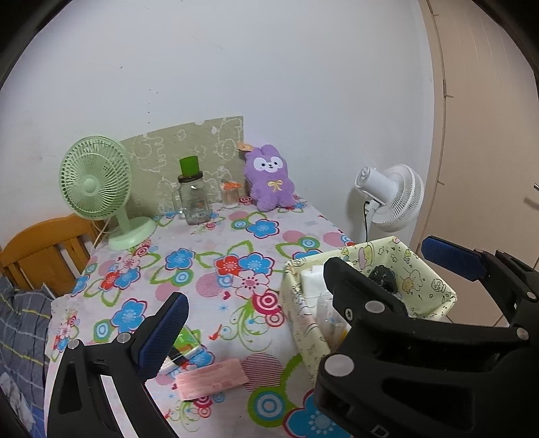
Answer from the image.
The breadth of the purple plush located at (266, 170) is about 11.9 centimeters.
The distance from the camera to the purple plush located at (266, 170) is 59.6 centimeters.
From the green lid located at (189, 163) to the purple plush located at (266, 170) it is 22.5 centimeters.
